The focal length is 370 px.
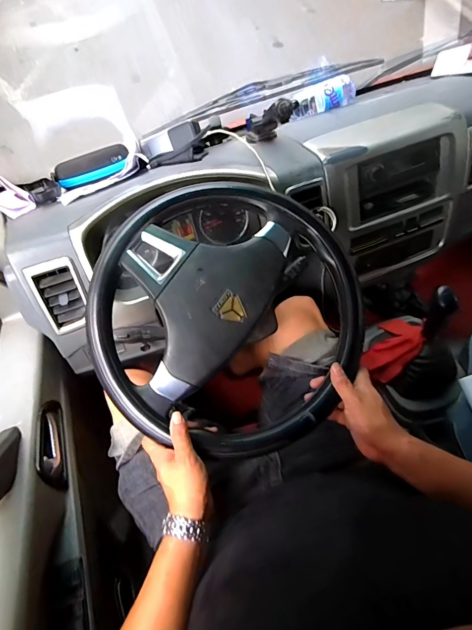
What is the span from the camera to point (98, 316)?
51.3 centimetres

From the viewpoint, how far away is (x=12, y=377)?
0.640 m

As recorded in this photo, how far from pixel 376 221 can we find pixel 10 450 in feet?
2.468

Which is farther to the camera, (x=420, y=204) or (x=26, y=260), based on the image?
(x=420, y=204)

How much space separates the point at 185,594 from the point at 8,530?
23.7 centimetres

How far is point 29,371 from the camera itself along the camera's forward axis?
0.651m

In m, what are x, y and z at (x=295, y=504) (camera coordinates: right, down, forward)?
(0.072, 0.230, 0.450)

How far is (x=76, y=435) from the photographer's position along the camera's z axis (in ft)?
2.290

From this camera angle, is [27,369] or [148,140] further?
[148,140]

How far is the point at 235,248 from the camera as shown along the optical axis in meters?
0.560

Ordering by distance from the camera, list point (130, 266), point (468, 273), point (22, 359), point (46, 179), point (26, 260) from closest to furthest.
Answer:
point (130, 266) → point (26, 260) → point (22, 359) → point (46, 179) → point (468, 273)

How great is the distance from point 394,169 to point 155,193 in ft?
1.529

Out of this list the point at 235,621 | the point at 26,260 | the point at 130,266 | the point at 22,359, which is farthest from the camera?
the point at 22,359

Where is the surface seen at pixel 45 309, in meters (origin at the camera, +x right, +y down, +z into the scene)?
(-0.328, -0.009, 0.628)

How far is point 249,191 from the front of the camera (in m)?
0.589

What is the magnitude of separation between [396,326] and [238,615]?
2.296 feet

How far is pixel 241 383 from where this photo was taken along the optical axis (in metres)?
1.119

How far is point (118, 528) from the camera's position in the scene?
2.290 feet

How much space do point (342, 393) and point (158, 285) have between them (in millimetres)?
302

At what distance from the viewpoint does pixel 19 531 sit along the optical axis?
456mm

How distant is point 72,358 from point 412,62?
1140mm

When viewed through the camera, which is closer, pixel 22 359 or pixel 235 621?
pixel 235 621

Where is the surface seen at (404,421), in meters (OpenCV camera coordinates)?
(0.350, 0.221, 0.777)
